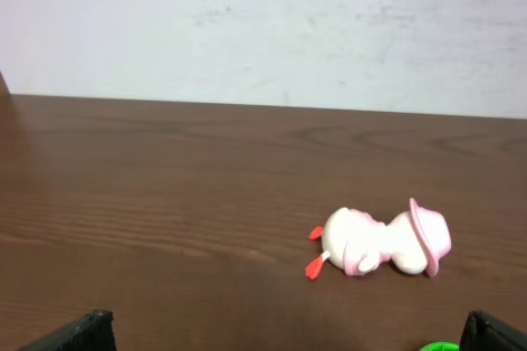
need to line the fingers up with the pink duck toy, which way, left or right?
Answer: Right.
